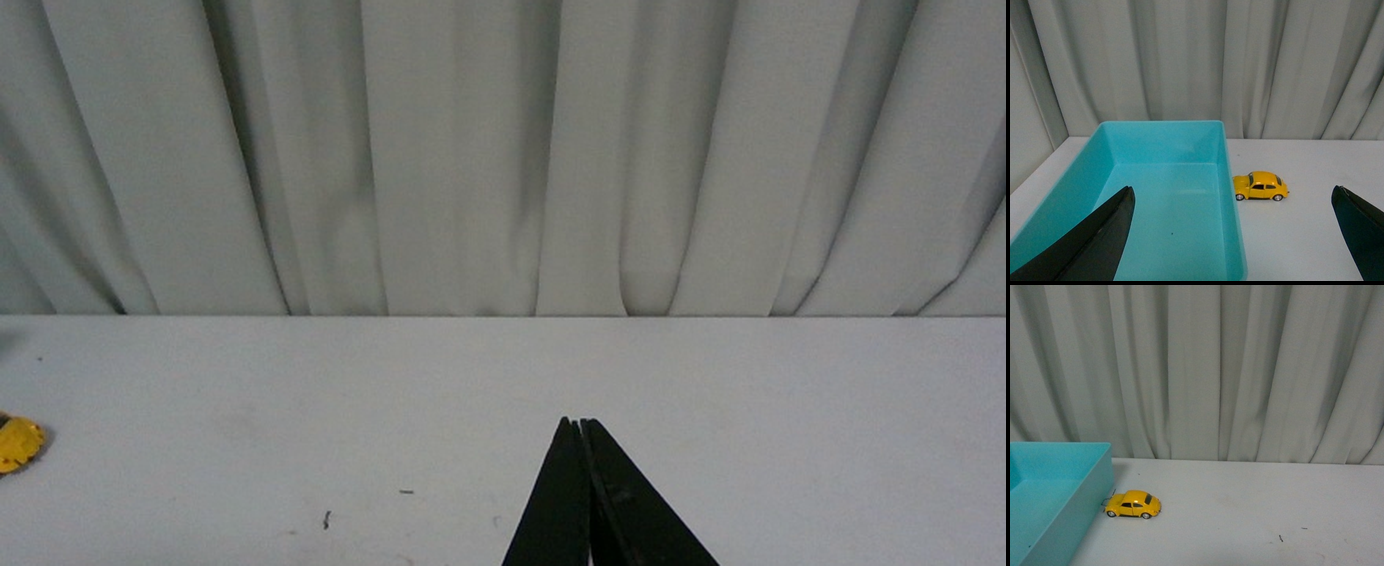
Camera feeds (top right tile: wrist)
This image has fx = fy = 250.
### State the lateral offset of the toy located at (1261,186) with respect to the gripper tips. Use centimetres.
My estimate is 8.6 cm right.

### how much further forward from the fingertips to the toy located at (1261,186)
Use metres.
Estimated 0.250 m.

